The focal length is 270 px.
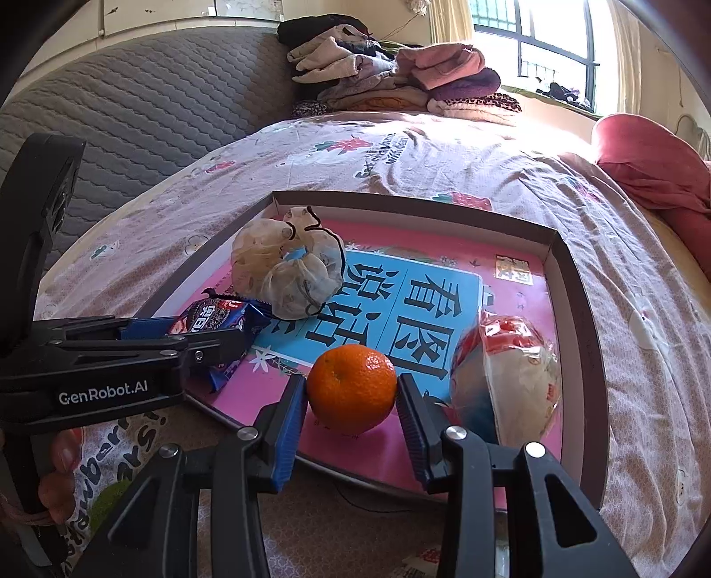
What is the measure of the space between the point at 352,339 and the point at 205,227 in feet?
0.818

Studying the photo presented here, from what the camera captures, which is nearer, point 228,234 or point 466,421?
point 466,421

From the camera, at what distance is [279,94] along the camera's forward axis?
88.1 centimetres

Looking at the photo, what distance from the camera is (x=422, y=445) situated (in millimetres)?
73

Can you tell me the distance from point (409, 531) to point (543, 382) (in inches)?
3.32

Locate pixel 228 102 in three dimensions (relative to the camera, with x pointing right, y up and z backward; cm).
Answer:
(-44.8, 75.4, -69.1)

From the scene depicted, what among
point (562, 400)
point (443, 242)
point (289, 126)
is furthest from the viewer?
point (289, 126)

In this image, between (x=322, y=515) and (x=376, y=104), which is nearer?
(x=322, y=515)

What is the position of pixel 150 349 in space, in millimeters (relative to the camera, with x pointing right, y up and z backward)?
(-82, -16, -88)

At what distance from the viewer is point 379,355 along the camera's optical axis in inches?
4.46

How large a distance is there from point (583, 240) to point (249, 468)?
36.0cm

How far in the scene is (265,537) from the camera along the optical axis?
0.087m

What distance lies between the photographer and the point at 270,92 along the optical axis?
838 millimetres

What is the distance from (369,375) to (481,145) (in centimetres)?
54.3

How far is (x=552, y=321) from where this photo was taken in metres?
0.156

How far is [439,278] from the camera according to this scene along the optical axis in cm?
19.6

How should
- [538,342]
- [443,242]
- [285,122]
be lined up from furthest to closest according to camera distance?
[285,122]
[443,242]
[538,342]

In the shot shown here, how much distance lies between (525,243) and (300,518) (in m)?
0.261

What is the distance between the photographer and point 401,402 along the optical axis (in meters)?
0.102

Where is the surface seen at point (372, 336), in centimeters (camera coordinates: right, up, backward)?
(1.2, -1.6, -16.5)

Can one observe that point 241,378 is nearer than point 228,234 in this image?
Yes

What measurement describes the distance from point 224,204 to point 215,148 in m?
0.622

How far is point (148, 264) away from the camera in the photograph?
0.822ft
